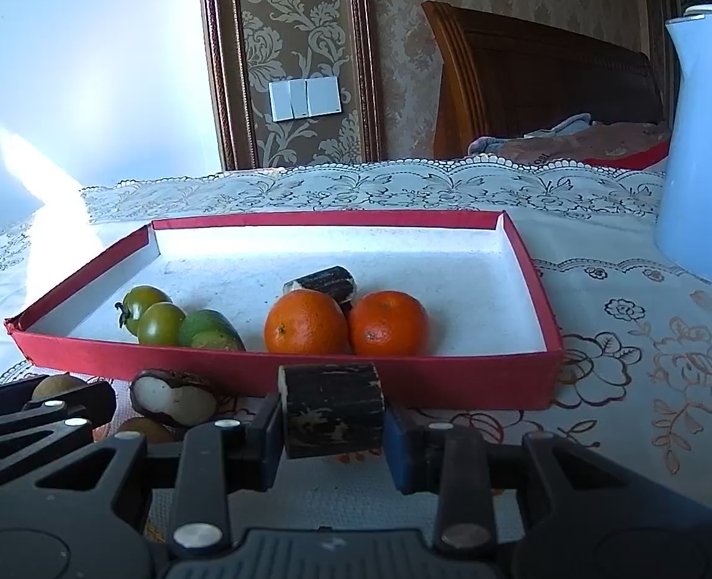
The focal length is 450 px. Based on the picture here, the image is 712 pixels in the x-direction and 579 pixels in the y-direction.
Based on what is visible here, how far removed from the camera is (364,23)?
97.9 centimetres

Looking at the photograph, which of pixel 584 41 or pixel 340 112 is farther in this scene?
pixel 584 41

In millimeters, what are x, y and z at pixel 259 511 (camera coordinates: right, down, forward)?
(-37, 87, 162)

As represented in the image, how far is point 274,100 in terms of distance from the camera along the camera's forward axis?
923 mm

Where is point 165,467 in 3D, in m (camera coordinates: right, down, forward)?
(-0.038, 0.036, 0.082)

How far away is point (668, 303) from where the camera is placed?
0.270 metres

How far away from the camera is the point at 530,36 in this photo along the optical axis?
4.308 feet

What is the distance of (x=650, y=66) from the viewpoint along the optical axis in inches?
78.56

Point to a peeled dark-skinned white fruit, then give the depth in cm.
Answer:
(172, 395), 18.0 cm

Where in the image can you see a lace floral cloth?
(682, 384)

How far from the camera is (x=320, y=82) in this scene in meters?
0.968

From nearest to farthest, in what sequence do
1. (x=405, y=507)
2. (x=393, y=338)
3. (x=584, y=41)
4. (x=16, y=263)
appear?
(x=405, y=507) → (x=393, y=338) → (x=16, y=263) → (x=584, y=41)

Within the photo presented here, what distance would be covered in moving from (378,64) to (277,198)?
73.4 centimetres

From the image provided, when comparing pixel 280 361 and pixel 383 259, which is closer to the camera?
pixel 280 361

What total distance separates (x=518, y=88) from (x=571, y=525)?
145.6cm

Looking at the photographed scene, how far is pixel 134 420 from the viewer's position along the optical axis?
17.4 centimetres

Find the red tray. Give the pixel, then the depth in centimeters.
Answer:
[406, 373], 19.5 centimeters

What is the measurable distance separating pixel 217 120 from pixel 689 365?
0.897 m

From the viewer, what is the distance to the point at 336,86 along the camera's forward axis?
39.12 inches

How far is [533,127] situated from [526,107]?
0.070 m
